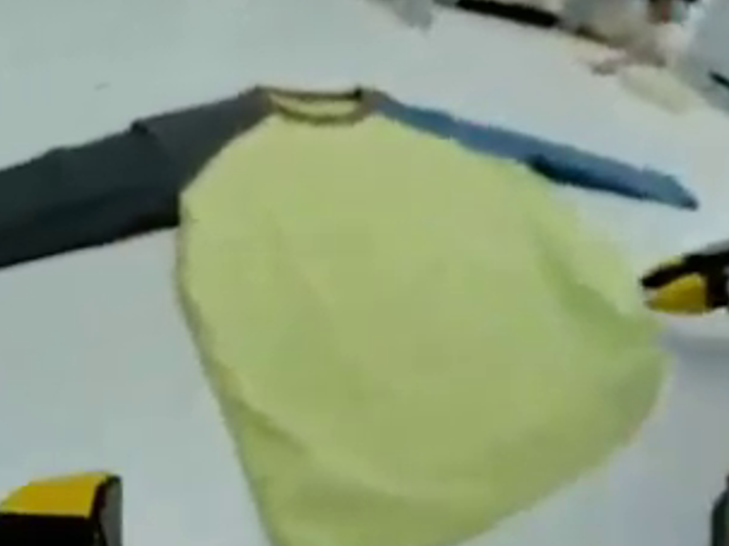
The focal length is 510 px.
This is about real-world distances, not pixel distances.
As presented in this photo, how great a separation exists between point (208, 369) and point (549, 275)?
0.853ft

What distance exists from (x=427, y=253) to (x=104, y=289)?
0.217 meters

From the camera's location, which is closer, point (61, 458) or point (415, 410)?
point (61, 458)

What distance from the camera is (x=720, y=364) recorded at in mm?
338

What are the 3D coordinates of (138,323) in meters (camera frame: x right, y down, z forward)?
(-0.124, 0.028, 0.259)

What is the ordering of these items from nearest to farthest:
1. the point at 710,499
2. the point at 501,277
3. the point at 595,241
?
the point at 710,499 < the point at 501,277 < the point at 595,241

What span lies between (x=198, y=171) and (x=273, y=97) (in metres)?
0.158

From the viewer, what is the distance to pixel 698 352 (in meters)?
0.345

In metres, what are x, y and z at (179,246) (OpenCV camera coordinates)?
(-0.118, -0.016, 0.309)

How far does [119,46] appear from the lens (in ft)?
1.826

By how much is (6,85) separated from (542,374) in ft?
1.915

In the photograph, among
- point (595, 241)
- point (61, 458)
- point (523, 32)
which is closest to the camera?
point (61, 458)

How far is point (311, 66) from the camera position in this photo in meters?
0.618

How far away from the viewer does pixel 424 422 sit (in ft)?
0.826

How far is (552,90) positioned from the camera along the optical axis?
828 mm

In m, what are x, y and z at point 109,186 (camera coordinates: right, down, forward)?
(-0.186, -0.060, 0.333)

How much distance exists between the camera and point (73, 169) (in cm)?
34.2

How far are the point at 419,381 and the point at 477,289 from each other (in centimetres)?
9.8

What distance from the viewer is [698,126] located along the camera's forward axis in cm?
103.2

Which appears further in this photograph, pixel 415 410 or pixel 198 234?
pixel 198 234

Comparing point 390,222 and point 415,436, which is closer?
point 415,436

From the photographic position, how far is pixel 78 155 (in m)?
0.357

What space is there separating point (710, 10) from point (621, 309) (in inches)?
214.84
